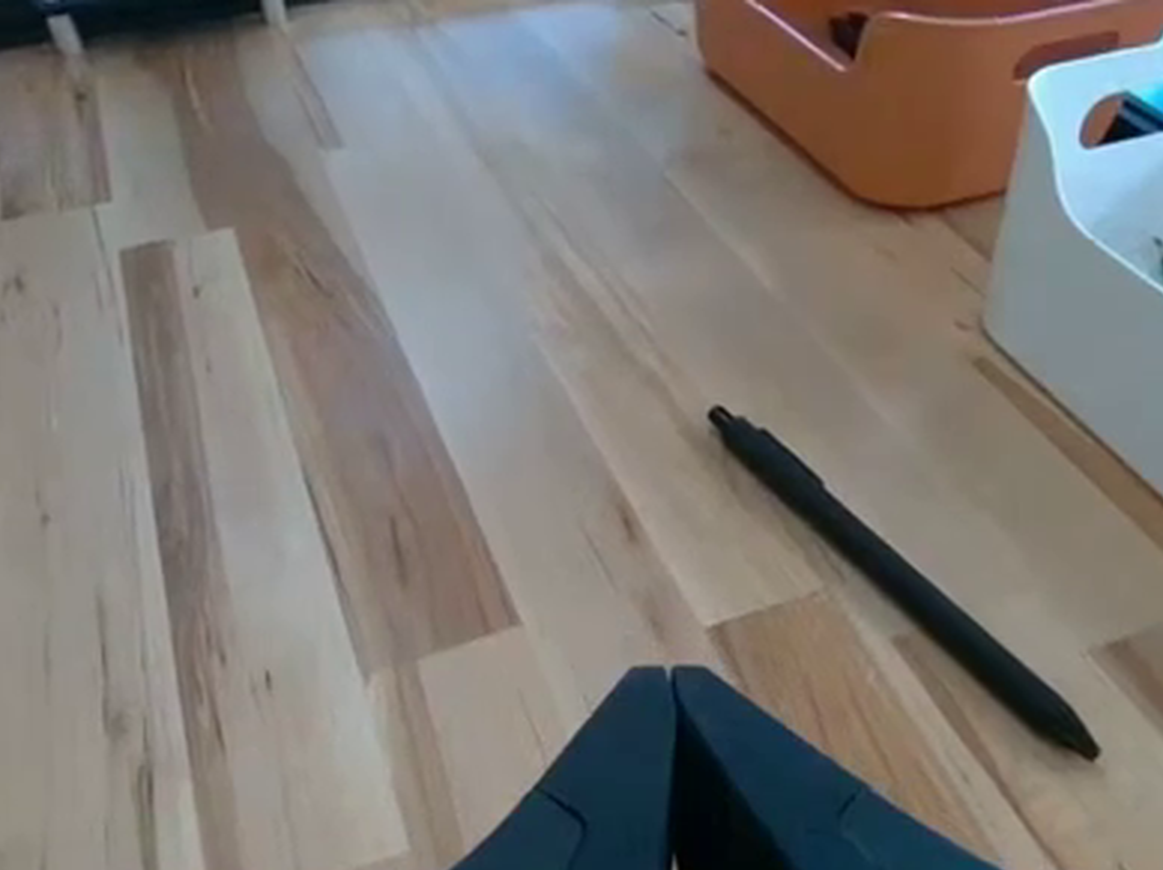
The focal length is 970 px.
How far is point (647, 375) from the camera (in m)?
0.32
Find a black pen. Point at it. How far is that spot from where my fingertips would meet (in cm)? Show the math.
Where the fingertips would meet: pixel (680, 705), depth ≈ 10.9 cm
Black pen: pixel (895, 584), depth ≈ 26.1 cm
Ahead = object depth − fingertip depth = 26.1 − 10.9 = 15.2 cm
Right of the fingertips ≈ 7.3 cm
Down from the fingertips ≈ -0.7 cm
Total distance = √(ahead² + right² + down²) = √(15.2² + 7.3² + (-0.7)²) = 16.9 cm
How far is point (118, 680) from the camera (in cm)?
24.4
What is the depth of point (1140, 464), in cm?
29.1
